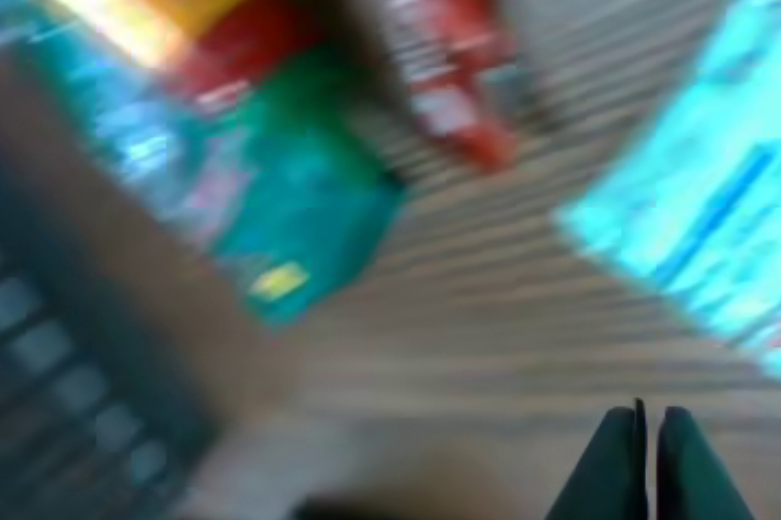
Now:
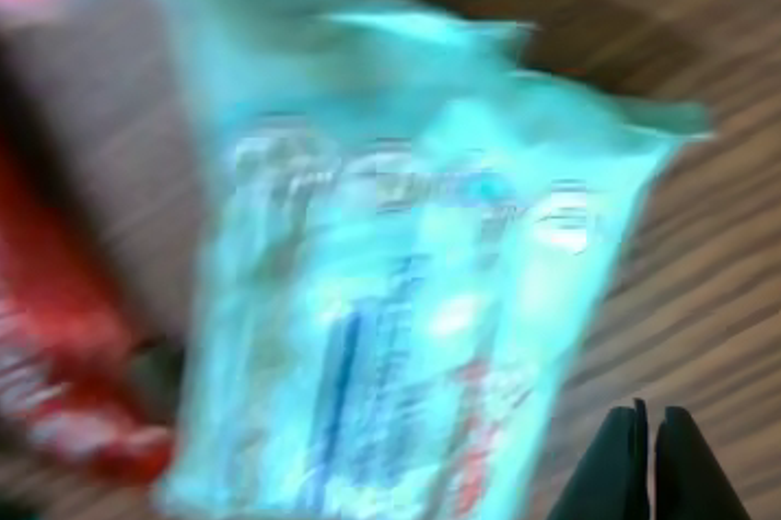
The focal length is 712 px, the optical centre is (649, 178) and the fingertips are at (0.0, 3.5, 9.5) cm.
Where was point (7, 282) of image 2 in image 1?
out of view
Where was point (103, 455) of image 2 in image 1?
[459, 136]
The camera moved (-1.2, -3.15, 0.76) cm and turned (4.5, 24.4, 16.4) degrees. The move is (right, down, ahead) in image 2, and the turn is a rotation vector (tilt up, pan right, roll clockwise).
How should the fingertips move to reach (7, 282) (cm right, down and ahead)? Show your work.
Same point in image 1: out of view, so can't triangulate
Estimated depth ~ 13.5 cm
Right of the camera = (x - centre x) * depth / focal length = (7 - 649) * 13.5 / 712 = -12.2 cm
Down from the camera = (y - centre y) * depth / focal length = (282 - 178) * 13.5 / 712 = 2.0 cm
Offset = (right, down, depth) - fingertips = (-12.2, 2.0, 13.5) - (0.0, 3.5, 9.5) = (-12.2, -1.5, 4.0) cm
Would closing now pinch that exact spot? no
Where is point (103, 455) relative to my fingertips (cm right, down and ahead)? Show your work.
Same point in image 1: (459, 136)
Lens distortion: small
With the camera's turn undone = (459, 136) rotated by (-4.5, -24.4, -16.4) degrees = (73, 309)
Parallax in y = 309 - 455 = -146 px
Pixels from centre = 309 - 178 = 131 px
Depth = (focal length * move down - pixels from centre * move ahead) / parallax = (712 * (-3.15) - 131 * 0.76) / (-146) = (-2242.8 - 99.56) / (-146) = -2342.36 / (-146) = 16.0 cm
Right of the camera ~ -12.4 cm
Down from the camera ~ 6.3 cm
Offset = (right, down, depth) - fingertips = (-12.4, 6.3, 16.0) - (0.0, 3.5, 9.5) = (-12.4, 2.8, 6.5) cm
Would closing now pinch that exact spot? no
